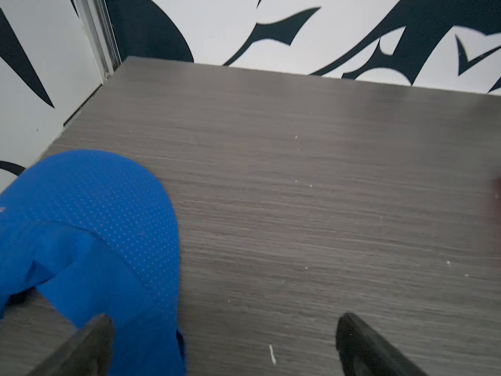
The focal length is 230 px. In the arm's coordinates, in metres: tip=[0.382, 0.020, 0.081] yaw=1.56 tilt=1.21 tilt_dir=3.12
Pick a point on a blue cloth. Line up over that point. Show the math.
Blue cloth: at (97, 218)
Spot straight below the gripper: (217, 364)
Gap right in the picture ~ -0.083 m
Gap up in the picture ~ 0.071 m
Picture right, in the arm's axes = (cos(yaw), sin(yaw)) = (cos(1.56), sin(1.56)) = (0.011, 1.000)
Picture up, in the arm's axes = (-sin(yaw), cos(yaw)) = (-1.000, 0.011)
Move = gap right * picture right + gap up * picture up = -0.083 * (0.011, 1.000) + 0.071 * (-1.000, 0.011) = (-0.072, -0.082) m
Target = tip + move = (0.382, 0.020) + (-0.072, -0.082) = (0.310, -0.062) m
Distance to move = sqrt((-0.072)**2 + (-0.082)**2) = 0.109 m
Lined up before the move (within 0.02 m)? 0.109 >= 0.02, so no
